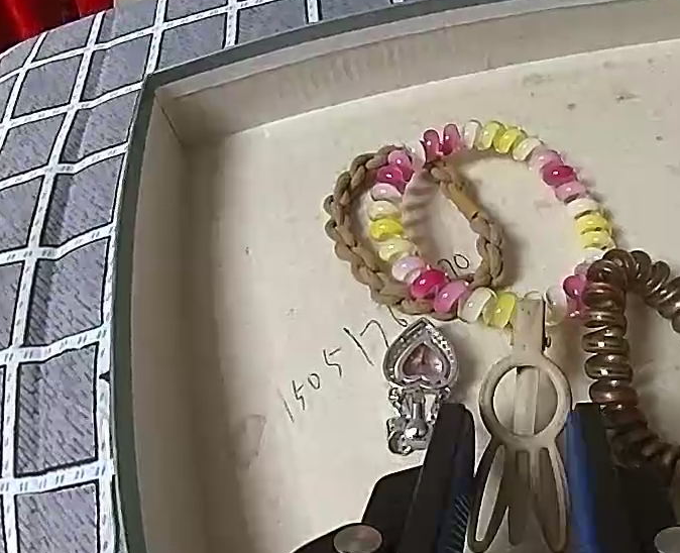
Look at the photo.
Comparing the spot at (194, 71) and the spot at (347, 529), the smaller distance from the camera belongs to the spot at (347, 529).
As the crow flies, the spot at (131, 44) to the spot at (40, 59) is 5.9cm.
In camera coordinates, the spot at (40, 59) has a depth of 29.5cm.
